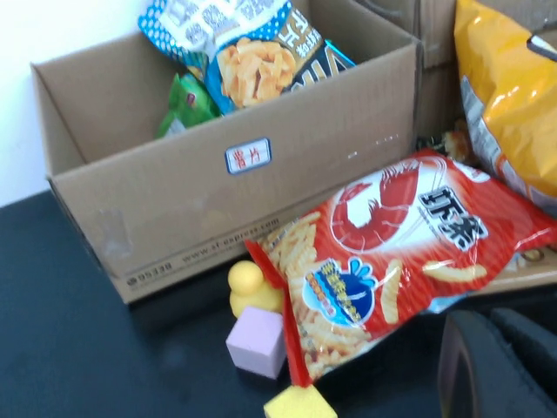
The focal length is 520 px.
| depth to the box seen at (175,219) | 43.6 centimeters. |
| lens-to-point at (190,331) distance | 45.4 centimeters. |
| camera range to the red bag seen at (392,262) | 36.8 centimeters. |
